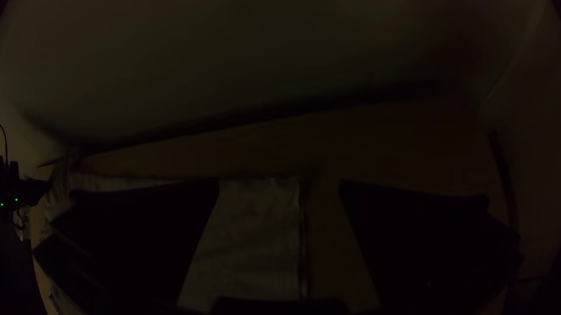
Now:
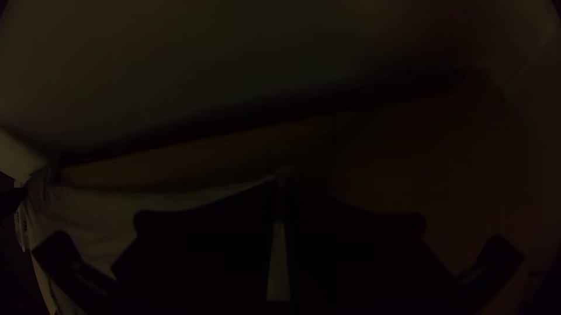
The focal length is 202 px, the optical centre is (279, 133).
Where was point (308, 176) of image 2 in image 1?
[287, 154]
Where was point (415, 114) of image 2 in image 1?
[371, 114]
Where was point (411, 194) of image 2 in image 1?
[365, 171]
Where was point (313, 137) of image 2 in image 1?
[291, 129]
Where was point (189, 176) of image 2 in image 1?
[202, 155]
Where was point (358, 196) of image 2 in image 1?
[322, 169]
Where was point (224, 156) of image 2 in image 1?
[229, 141]
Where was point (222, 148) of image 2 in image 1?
[228, 136]
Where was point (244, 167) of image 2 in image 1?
[243, 148]
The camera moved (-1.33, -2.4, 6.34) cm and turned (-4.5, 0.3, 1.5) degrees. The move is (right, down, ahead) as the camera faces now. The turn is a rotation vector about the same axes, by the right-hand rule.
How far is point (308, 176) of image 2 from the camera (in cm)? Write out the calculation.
Match in image 1: (287, 154)
Lens distortion: small
Corrected for the turn = (287, 154) rotated by (4.5, -0.3, -1.5) degrees = (286, 138)
Parallax in y = 138 − 176 = -38 px
Pixels from centre = 138 − 133 = 5 px
Depth = (focal length × move down − pixels from centre × move ahead) ÷ parallax = (202 × (-2.4) − 5 × 6.34) ÷ (-38) = (-484.8 − 31.7) ÷ (-38) = -516.5 ÷ (-38) = 13.6 cm
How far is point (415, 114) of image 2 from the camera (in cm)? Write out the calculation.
Match in image 1: (371, 114)
Lens distortion: too large to triangulate
Depth by eye ≈ 14.0 cm
